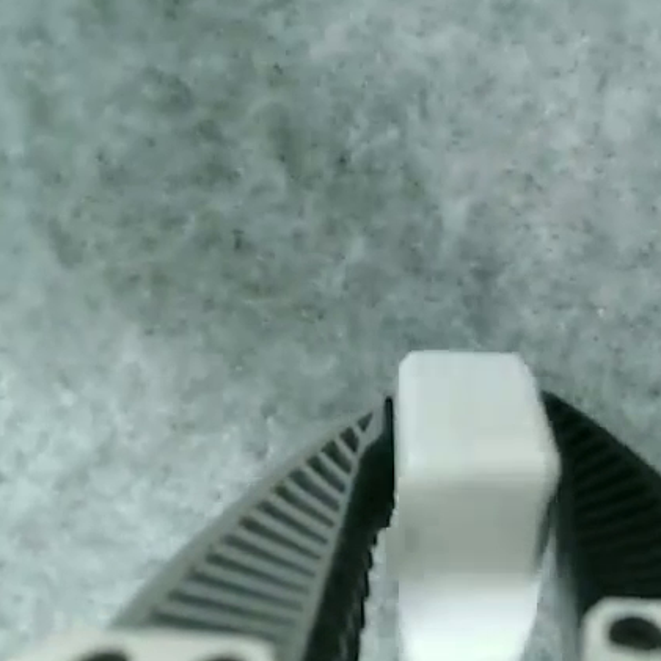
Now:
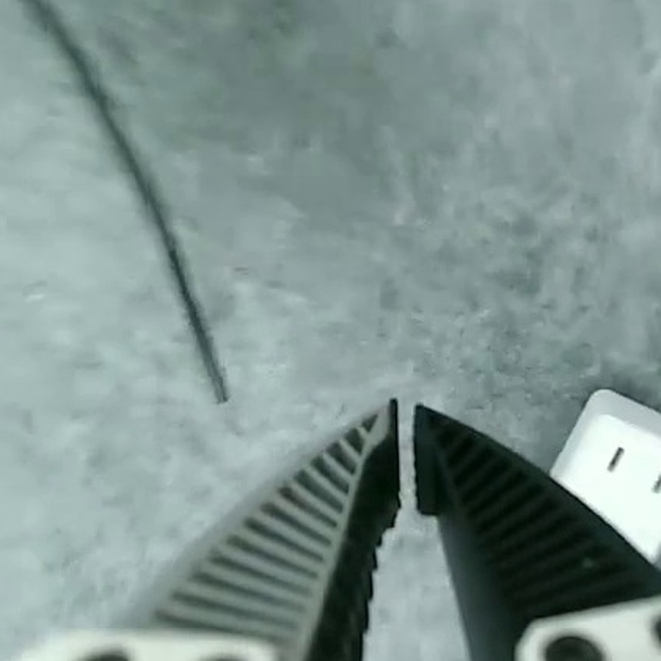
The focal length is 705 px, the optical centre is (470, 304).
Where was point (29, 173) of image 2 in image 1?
out of view
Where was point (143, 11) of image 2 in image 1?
out of view
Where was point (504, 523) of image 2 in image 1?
on the gripper
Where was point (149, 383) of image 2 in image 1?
out of view
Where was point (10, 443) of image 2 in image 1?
out of view
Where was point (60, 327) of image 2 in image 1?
out of view
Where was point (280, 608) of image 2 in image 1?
on the gripper
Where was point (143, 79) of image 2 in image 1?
out of view
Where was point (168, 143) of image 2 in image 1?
out of view
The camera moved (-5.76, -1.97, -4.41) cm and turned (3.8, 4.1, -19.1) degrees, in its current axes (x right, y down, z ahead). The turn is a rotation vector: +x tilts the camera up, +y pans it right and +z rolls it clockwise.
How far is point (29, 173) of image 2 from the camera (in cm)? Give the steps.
Same point in image 1: out of view, so can't triangulate
Depth by eye ≈ 17.8 cm
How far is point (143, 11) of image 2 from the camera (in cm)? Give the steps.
Same point in image 1: out of view, so can't triangulate
Depth by eye ≈ 16.0 cm
